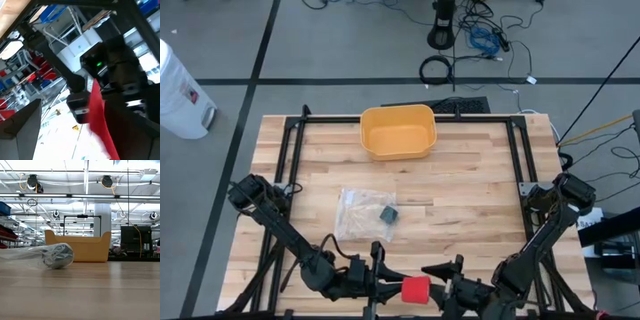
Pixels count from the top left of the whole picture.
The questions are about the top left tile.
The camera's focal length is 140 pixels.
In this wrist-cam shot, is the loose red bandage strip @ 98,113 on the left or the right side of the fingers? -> Right.
